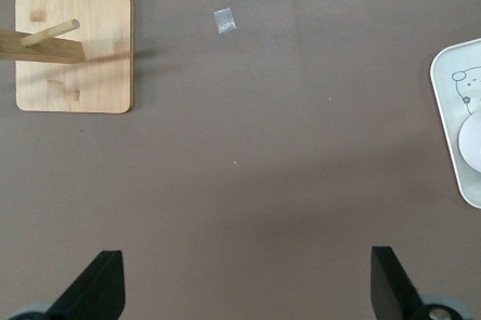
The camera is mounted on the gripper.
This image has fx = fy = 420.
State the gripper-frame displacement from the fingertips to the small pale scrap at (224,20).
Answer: 59 millimeters left / 134 millimeters up / 410 millimeters forward
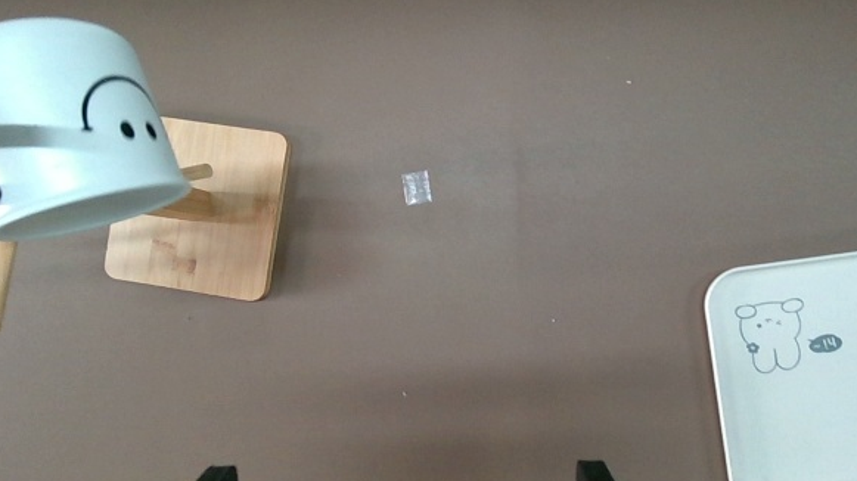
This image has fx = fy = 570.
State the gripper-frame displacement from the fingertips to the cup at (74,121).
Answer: 161 millimeters left / 117 millimeters up / 107 millimeters forward
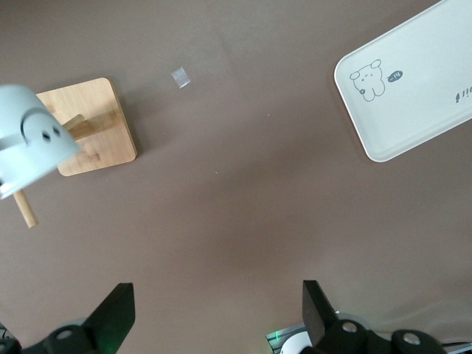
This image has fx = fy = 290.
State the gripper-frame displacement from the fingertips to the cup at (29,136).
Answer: 195 millimeters left / 95 millimeters up / 123 millimeters forward
